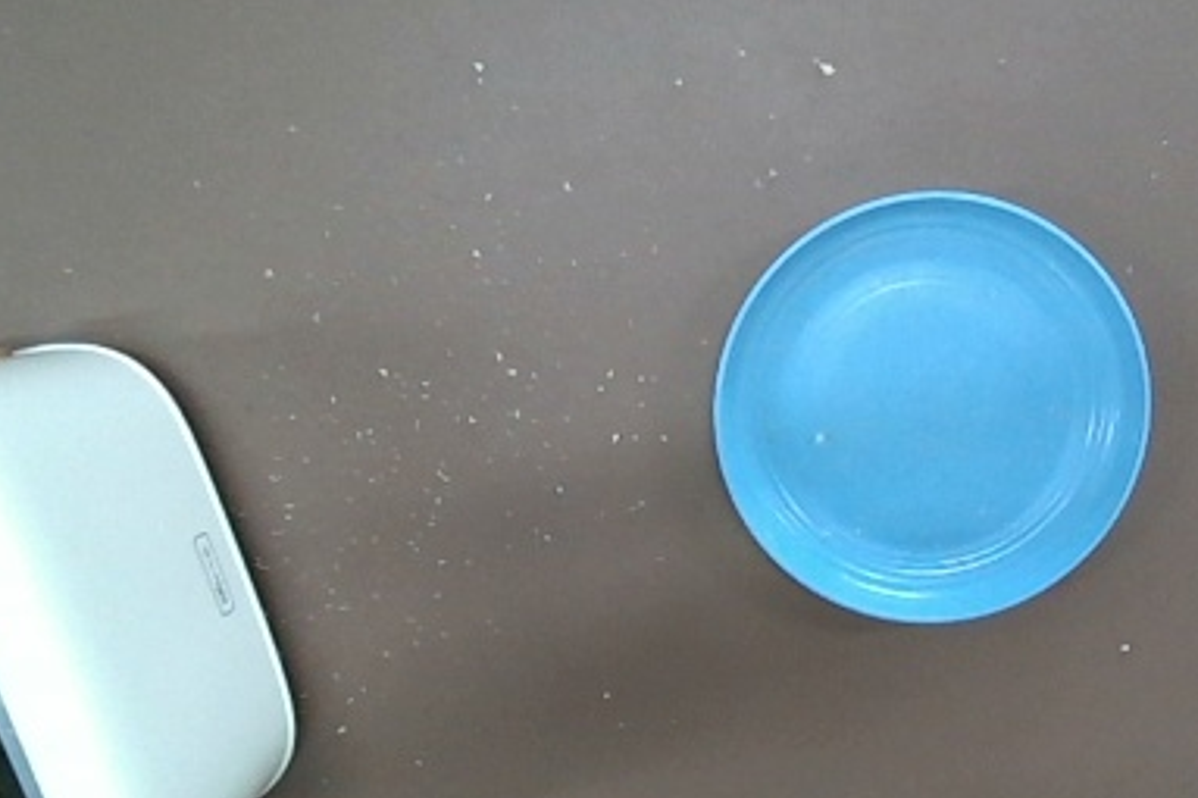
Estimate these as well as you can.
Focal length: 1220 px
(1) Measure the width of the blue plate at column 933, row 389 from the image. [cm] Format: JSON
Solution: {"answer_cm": 20}
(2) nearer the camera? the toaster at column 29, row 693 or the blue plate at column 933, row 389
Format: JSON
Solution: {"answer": "toaster"}
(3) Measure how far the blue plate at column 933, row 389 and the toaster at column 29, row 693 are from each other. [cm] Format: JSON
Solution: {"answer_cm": 38}
